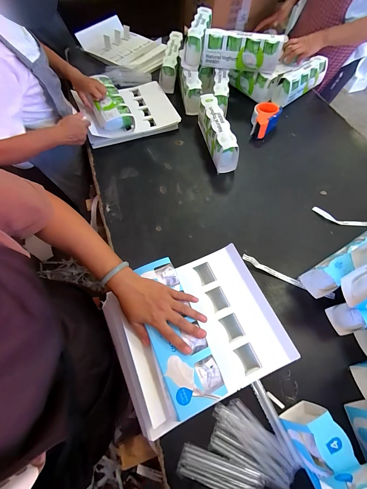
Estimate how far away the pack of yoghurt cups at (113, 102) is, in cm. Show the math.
Edges: (93, 76), (120, 129)
Real span ~ 21.2 cm
Span in the image = sqrt((120 - 93)**2 + (129 - 76)**2) = 59 px
Focal length ~ 230 px
Distance from the camera = focal length * real span / span in the image = 230 * 21.2 / 59 = 82.6 cm
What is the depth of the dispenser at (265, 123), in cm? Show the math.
Edges: (271, 102), (256, 139)
Real span ~ 15.2 cm
Span in the image = sqrt((271 - 256)**2 + (139 - 102)**2) = 40 px
Distance from the camera = focal length * real span / span in the image = 230 * 15.2 / 40 = 87.4 cm
